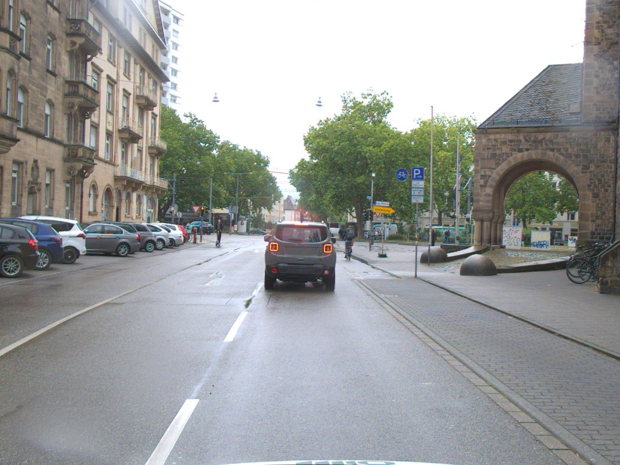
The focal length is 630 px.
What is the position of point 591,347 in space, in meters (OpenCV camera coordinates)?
(3.78, 1.47, 8.40)

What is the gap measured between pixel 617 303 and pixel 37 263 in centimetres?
1446

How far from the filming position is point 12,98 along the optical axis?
28657 mm

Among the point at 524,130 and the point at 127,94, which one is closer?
the point at 524,130

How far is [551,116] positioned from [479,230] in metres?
6.80

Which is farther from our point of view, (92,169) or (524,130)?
(92,169)

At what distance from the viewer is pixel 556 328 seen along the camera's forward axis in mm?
9614

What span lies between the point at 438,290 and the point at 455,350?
823 cm

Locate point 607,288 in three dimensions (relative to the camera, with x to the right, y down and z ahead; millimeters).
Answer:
(7247, 1295, 15241)

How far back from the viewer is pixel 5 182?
30200 millimetres

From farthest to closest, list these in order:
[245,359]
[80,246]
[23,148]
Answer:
[23,148], [80,246], [245,359]

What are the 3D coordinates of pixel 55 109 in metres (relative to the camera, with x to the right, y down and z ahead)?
(-14.69, -6.77, 36.23)

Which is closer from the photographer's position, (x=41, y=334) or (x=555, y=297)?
(x=41, y=334)

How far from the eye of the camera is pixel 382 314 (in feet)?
37.6

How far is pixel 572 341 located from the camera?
8834 mm

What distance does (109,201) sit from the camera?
1903 inches

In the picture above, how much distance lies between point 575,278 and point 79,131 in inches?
1270

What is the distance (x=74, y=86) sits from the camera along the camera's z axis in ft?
123

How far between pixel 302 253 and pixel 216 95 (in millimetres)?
27373

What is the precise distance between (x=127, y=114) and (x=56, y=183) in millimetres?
16895

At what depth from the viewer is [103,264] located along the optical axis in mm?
23656

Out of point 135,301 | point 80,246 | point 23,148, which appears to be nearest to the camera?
point 135,301

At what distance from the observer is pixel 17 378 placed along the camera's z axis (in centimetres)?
622
